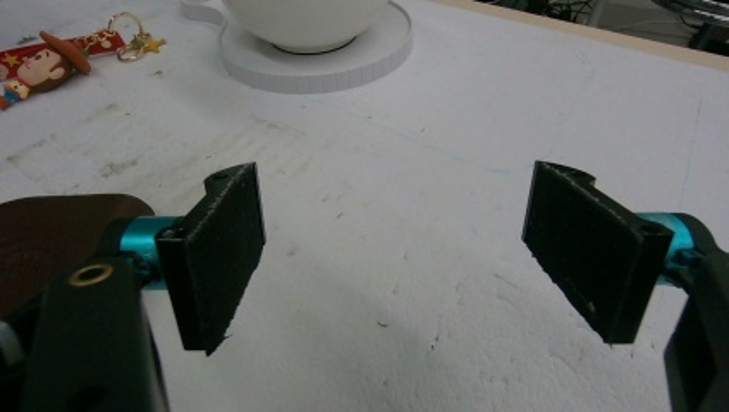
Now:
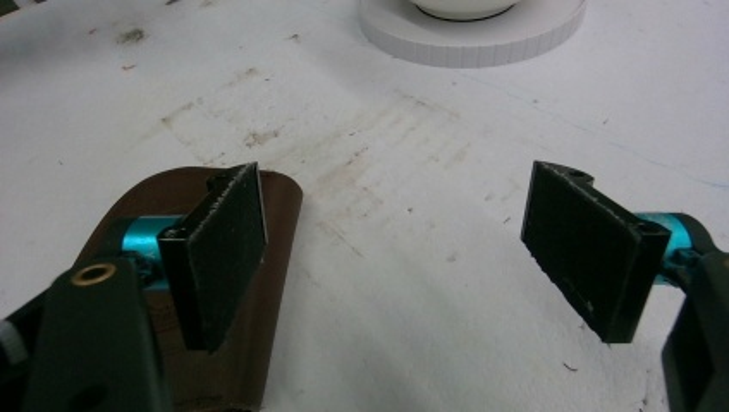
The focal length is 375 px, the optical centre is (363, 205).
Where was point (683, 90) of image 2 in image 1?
[479, 102]
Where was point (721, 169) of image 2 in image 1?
[500, 159]
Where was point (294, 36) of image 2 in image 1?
[158, 73]
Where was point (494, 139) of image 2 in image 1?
[333, 151]
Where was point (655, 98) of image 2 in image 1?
[460, 109]
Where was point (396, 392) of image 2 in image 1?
[236, 372]
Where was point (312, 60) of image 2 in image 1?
[173, 94]
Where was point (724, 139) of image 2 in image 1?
[504, 137]
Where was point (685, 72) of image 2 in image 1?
[481, 89]
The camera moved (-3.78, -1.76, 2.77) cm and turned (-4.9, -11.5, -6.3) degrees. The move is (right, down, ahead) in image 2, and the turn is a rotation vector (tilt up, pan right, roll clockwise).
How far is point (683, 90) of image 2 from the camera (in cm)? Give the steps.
Match in image 1: (479, 102)
Lens distortion: small
Corrected for the turn = (479, 102) rotated by (4.9, 11.5, 6.3) degrees = (587, 75)
Disparity in x = 587 - 683 = -96 px
Pixels from centre = 587 - 363 = 224 px
Depth = (focal length * move right - pixels from centre * move ahead) / disparity = (375 * (-3.78) - 224 * 2.77) / (-96) = (-1417.5 - 620.48) / (-96) = -2037.98 / (-96) = 21.2 cm
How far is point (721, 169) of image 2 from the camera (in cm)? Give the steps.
Match in image 1: (500, 159)
Lens distortion: small
Corrected for the turn = (500, 159) rotated by (4.9, 11.5, 6.3) degrees = (603, 141)
Disparity in x = 603 - 721 = -118 px
Pixels from centre = 603 - 363 = 240 px
Depth = (focal length * move right - pixels from centre * move ahead) / disparity = (375 * (-3.78) - 240 * 2.77) / (-118) = (-1417.5 - 664.8) / (-118) = -2082.3 / (-118) = 17.6 cm
